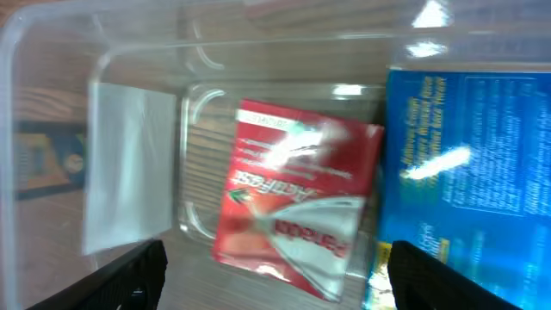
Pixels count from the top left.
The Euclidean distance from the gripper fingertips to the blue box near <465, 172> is 8.6 centimeters.
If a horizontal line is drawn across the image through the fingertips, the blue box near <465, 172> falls above it.
